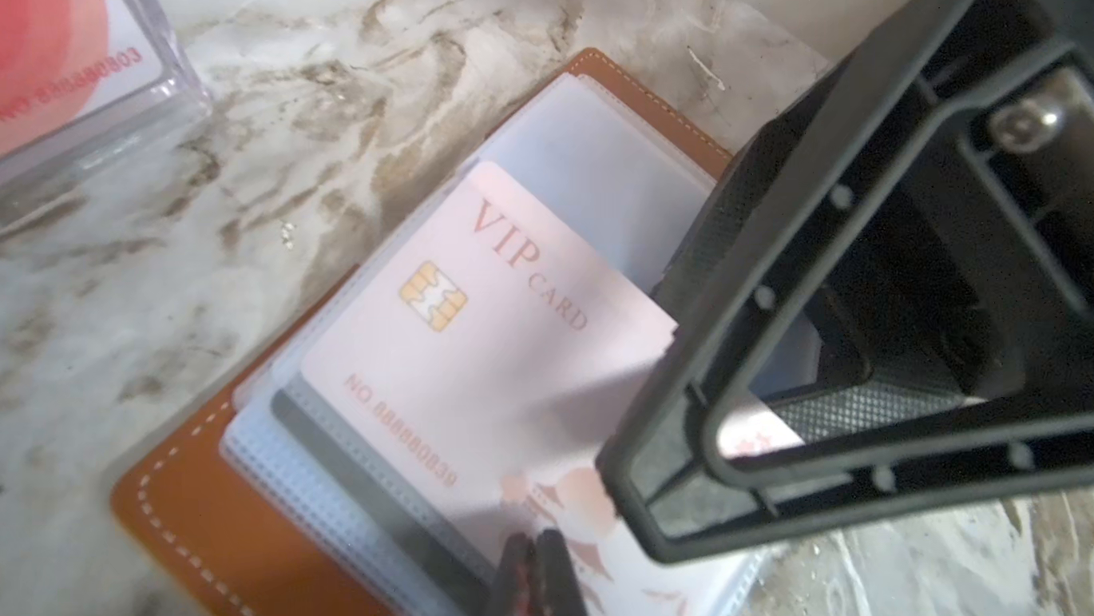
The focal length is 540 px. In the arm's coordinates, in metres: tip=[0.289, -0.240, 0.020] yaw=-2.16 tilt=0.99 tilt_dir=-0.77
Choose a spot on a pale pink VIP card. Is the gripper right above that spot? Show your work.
Pale pink VIP card: at (487, 359)
Spot straight below the gripper: (509, 575)
Error right in the picture: about -0.011 m
Error up in the picture: about 0.032 m
Picture right, in the arm's axes = (cos(yaw), sin(yaw)) = (cos(-2.16), sin(-2.16)) = (-0.556, -0.831)
Picture up, in the arm's axes = (-sin(yaw), cos(yaw)) = (0.831, -0.556)
Move = error right * picture right + error up * picture up = -0.011 * (-0.556, -0.831) + 0.032 * (0.831, -0.556) = (0.033, -0.009) m
Goal = tip + move = (0.289, -0.240) + (0.033, -0.009) = (0.322, -0.249) m
Distance to move = sqrt(0.033^2 + (-0.009)^2) = 0.034 m
Lined up (within 0.02 m)? 0.034 >= 0.02, so no
